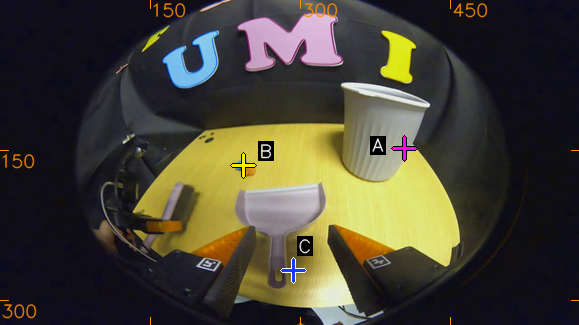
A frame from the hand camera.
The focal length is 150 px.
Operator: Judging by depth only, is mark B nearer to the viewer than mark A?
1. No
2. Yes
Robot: 1.
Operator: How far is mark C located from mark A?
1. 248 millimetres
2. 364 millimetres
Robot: 2.
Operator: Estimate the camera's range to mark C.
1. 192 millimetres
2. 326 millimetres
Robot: 1.
